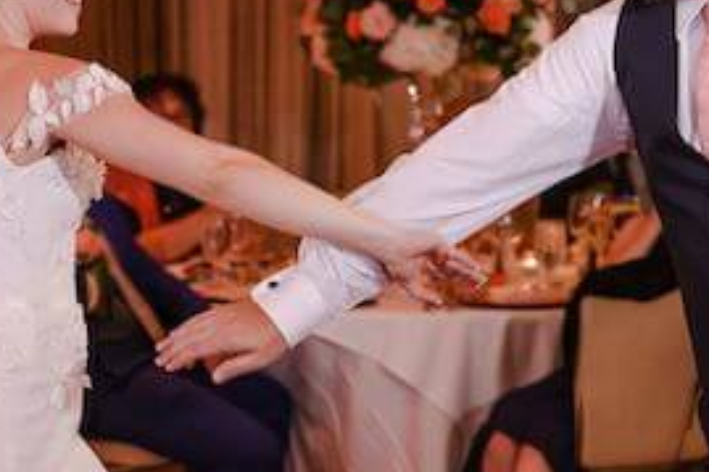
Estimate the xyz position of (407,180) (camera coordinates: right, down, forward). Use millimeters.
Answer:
(78, -82, 3704)

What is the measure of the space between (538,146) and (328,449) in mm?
2682

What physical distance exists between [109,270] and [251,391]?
0.53m

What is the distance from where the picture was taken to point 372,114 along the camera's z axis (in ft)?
30.7

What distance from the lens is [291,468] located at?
6384 mm

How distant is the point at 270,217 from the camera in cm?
338

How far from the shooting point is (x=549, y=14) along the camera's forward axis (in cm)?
669

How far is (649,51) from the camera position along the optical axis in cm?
349

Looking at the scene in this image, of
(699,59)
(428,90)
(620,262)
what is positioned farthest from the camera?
(428,90)

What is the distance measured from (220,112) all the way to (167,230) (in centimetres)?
196

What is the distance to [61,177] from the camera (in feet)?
11.6

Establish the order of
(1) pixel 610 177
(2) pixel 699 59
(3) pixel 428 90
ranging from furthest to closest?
(1) pixel 610 177 → (3) pixel 428 90 → (2) pixel 699 59

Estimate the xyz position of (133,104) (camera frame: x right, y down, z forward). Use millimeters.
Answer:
(-307, -183, 3444)

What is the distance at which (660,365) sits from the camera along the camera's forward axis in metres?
5.69

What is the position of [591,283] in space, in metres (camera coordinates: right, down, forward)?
(0.53, 0.11, 5.61)

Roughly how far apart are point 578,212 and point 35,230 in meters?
3.21

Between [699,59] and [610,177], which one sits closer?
[699,59]

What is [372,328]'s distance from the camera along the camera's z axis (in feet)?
19.8

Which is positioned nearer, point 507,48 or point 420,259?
point 420,259

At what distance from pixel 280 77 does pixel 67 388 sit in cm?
549

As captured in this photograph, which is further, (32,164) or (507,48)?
(507,48)

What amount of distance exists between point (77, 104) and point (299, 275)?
43cm

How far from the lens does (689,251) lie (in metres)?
3.47
